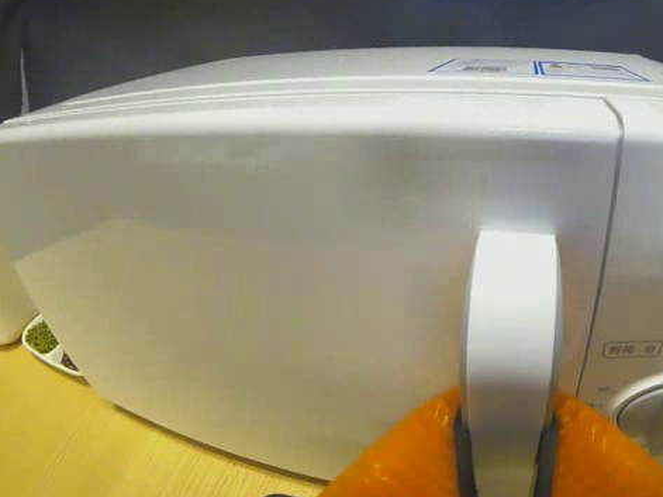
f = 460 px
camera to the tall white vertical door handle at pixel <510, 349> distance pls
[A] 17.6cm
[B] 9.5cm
B
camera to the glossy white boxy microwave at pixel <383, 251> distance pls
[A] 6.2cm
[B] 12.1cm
B
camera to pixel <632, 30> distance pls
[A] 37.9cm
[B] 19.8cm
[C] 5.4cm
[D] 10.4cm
A
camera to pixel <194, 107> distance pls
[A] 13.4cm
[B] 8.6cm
A
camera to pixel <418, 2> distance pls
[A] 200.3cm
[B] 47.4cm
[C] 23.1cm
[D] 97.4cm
B
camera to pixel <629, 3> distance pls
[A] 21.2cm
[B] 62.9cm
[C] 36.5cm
C
